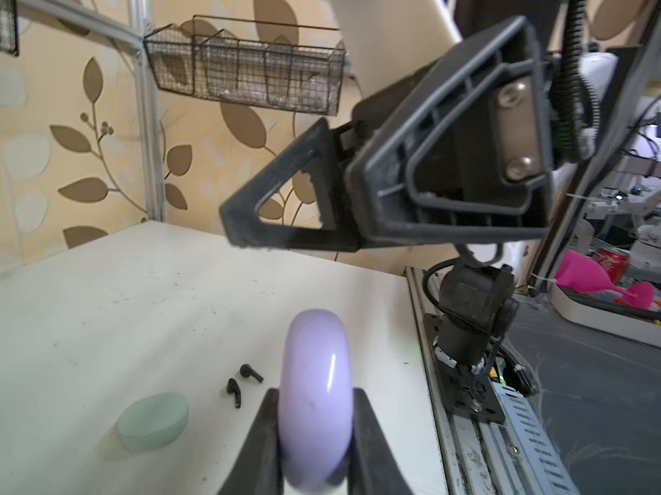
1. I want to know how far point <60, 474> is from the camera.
approx. 8.7 in
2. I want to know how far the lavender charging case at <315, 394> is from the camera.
approx. 2.7 in
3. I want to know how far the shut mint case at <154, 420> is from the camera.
approx. 9.9 in
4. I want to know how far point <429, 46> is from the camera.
approx. 4.8 in
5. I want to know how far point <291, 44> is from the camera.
approx. 23.9 in
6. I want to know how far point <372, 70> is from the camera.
approx. 5.4 in
